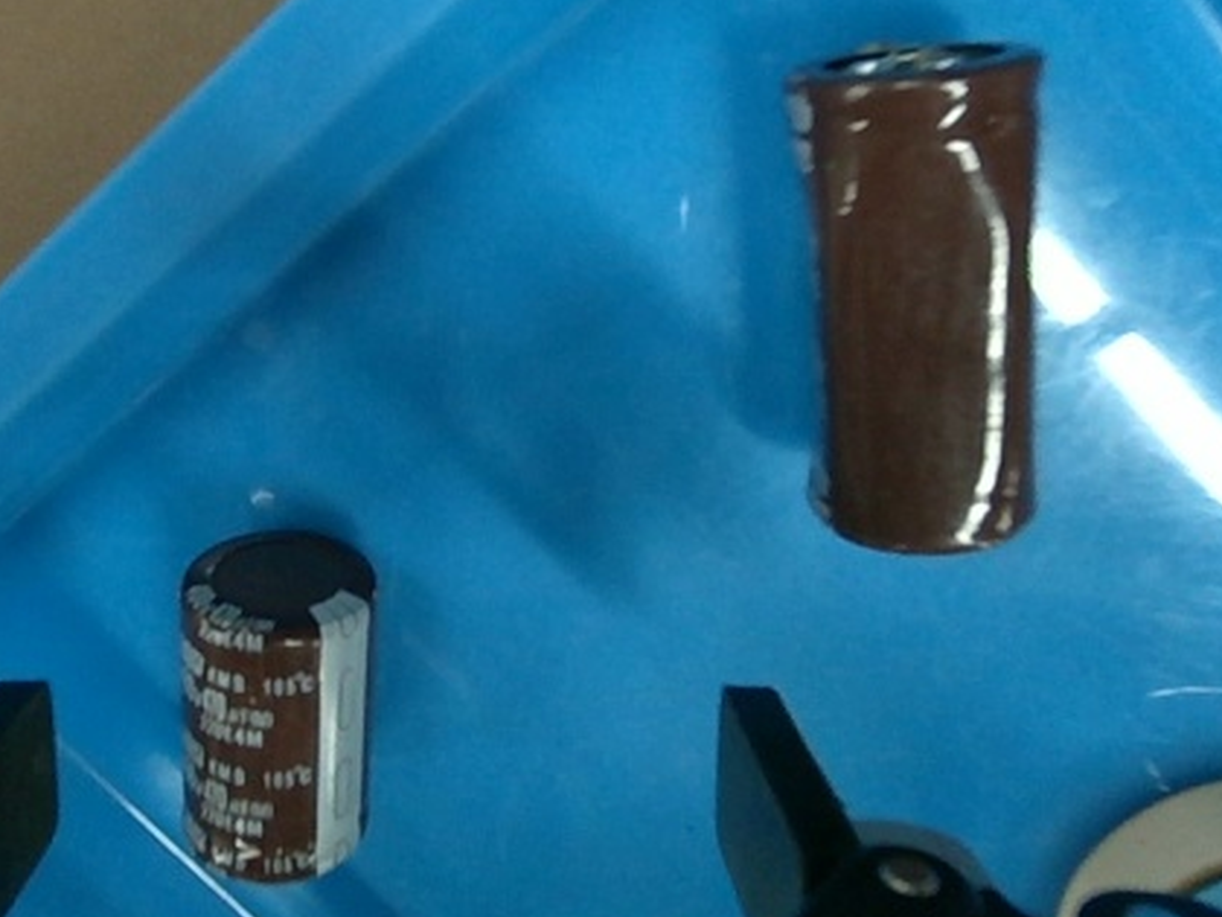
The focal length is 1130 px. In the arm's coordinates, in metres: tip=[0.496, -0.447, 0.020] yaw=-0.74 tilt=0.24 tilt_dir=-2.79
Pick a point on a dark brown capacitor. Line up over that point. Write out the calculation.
Dark brown capacitor: pixel (277, 601)
Where the gripper would land: (412, 646)
Offset right in the image ≈ -0.015 m
Offset up in the image ≈ 0.021 m
Image right, in the arm's axes = (cos(yaw), sin(yaw)) = (cos(-0.74), sin(-0.74)) = (0.738, -0.674)
Image up, in the arm's axes = (-sin(yaw), cos(yaw)) = (0.674, 0.738)
Move = offset right × image right + offset up × image up = -0.015 × (0.738, -0.674) + 0.021 × (0.674, 0.738) = (0.003, 0.026) m
New position = tip + move = (0.496, -0.447) + (0.003, 0.026) = (0.499, -0.421) m
Length of the move = √(0.003² + 0.026²) = 0.026 m
Already lined up (within 0.02 m)? 0.026 ≥ 0.02, so no
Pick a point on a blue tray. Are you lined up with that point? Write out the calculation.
Blue tray: pixel (443, 292)
Where the gripper would land: (412, 646)
Offset right in the image ≈ 0.008 m
Offset up in the image ≈ 0.063 m
Image right, in the arm's axes = (cos(yaw), sin(yaw)) = (cos(-0.74), sin(-0.74)) = (0.738, -0.674)
Image up, in the arm's axes = (-sin(yaw), cos(yaw)) = (0.674, 0.738)
Move = offset right × image right + offset up × image up = 0.008 × (0.738, -0.674) + 0.063 × (0.674, 0.738) = (0.048, 0.041) m
New position = tip + move = (0.496, -0.447) + (0.048, 0.041) = (0.544, -0.406) m
Length of the move = √(0.048² + 0.041²) = 0.063 m
Lined up (within 0.02 m)? 0.063 ≥ 0.02, so no
